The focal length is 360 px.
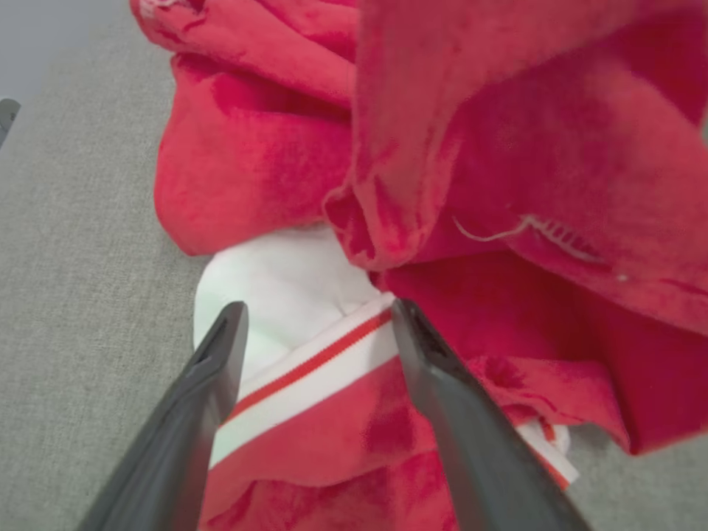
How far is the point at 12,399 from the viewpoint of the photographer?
15.9 cm

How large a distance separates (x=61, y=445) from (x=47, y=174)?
0.168 metres

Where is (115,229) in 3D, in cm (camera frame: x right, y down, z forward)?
(-13.3, -2.0, 19.2)

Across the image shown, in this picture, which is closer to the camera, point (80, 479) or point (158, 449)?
point (158, 449)

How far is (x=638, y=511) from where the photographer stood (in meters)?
0.130

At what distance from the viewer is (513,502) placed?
0.187 ft

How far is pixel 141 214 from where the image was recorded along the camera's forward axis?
7.61 inches

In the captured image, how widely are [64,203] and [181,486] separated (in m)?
0.222

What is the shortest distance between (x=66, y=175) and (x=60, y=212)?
0.028 m

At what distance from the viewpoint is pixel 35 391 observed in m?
0.158

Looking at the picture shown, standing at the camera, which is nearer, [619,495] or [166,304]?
[619,495]

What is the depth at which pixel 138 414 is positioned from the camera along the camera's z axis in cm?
14.7

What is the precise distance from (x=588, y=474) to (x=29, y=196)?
0.321 m

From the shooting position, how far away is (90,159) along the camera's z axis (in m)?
0.214

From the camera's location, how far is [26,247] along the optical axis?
198 millimetres

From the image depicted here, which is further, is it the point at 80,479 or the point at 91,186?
the point at 91,186

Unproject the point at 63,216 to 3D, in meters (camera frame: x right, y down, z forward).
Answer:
(-0.175, -0.029, 0.202)
